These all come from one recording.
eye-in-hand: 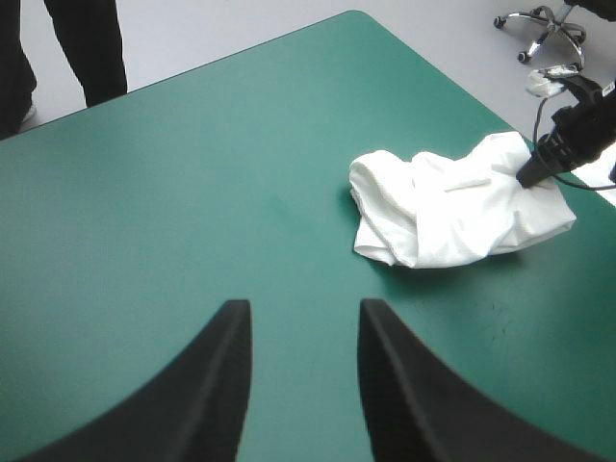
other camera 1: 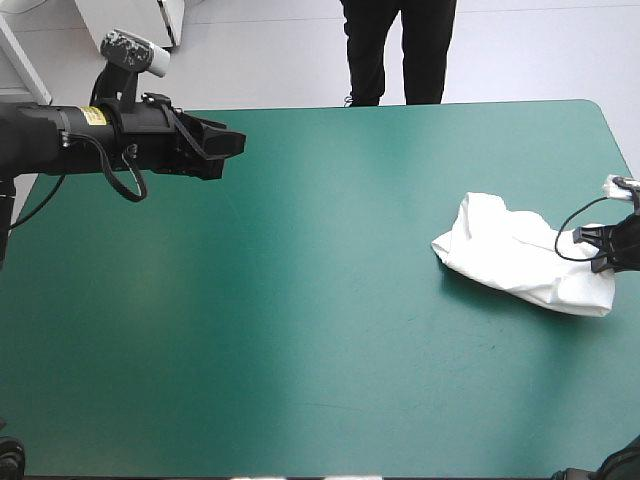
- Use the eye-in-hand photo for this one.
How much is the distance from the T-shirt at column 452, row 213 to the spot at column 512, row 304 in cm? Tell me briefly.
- Just about 14.3 cm.
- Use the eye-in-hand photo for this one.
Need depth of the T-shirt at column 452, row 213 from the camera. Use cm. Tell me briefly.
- It's roughly 56.0 cm from the lens.
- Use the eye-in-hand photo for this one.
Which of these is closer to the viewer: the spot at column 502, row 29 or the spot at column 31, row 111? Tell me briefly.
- It's the spot at column 31, row 111.
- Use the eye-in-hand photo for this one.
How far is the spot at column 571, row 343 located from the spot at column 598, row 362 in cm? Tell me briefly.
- About 3.5 cm apart.
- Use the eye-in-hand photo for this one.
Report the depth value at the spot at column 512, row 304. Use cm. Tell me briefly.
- Roughly 59.0 cm.
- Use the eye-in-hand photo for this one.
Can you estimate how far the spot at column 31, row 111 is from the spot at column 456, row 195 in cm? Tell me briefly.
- Just about 145.5 cm.
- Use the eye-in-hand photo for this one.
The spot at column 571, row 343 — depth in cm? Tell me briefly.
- I'd estimate 57.5 cm.
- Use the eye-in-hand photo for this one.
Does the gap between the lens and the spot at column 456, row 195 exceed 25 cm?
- yes
